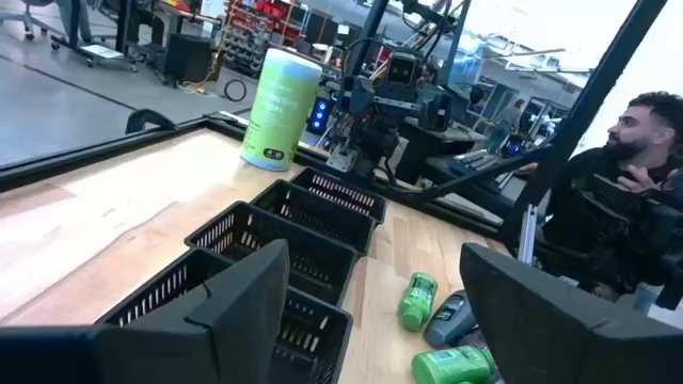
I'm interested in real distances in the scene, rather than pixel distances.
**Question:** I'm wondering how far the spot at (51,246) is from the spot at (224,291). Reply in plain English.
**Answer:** Roughly 0.371 metres in a straight line.

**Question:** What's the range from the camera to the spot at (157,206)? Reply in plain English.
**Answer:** I'd say 0.436 metres.

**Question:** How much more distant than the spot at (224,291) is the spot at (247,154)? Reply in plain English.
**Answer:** Something like 0.591 metres.

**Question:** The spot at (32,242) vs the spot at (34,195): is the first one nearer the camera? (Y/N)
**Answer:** Y

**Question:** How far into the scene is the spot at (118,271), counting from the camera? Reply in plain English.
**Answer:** Roughly 0.335 metres.

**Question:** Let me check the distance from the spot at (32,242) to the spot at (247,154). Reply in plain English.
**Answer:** I'd say 0.373 metres.

